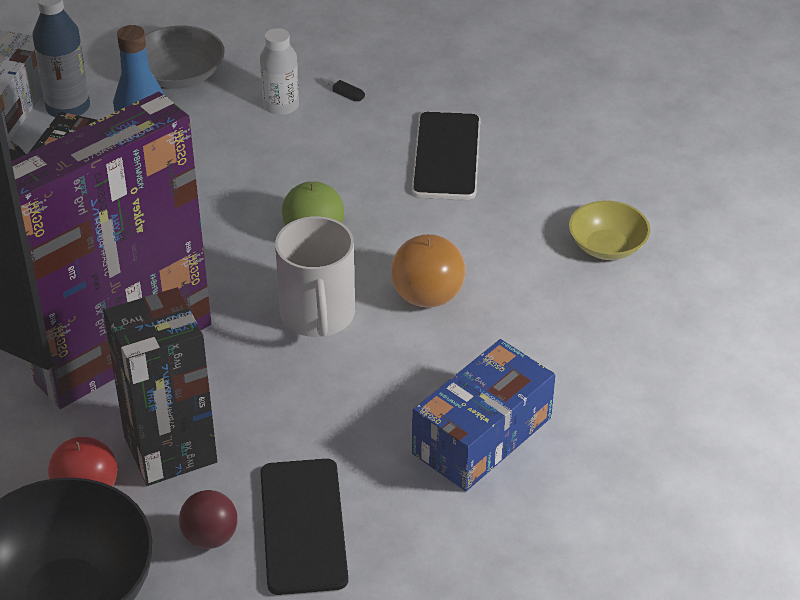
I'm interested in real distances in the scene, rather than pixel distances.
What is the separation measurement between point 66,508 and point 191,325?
0.729ft

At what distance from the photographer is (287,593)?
1.598 meters

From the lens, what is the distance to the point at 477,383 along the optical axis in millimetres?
1704

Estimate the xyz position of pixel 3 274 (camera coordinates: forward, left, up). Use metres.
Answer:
(1.569, 0.370, 0.024)

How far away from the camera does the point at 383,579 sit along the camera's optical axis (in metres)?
1.613

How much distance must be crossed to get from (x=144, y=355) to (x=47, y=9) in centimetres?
63.3

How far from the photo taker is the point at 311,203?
191.2cm

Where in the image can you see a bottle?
(60,60)

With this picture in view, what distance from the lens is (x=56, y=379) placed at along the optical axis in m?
1.739

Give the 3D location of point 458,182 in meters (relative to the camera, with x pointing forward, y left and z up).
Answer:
(2.024, -0.070, 0.141)

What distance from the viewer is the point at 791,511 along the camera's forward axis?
167.4cm

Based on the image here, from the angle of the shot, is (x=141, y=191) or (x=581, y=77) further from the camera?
(x=581, y=77)

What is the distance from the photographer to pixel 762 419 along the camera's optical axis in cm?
176.2

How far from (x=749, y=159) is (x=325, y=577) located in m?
0.811

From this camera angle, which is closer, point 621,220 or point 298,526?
point 298,526

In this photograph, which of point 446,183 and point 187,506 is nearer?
point 187,506

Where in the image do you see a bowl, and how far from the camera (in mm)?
[183, 55], 2213 mm

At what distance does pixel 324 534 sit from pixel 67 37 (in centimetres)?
76.0

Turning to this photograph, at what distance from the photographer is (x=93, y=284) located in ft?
5.570
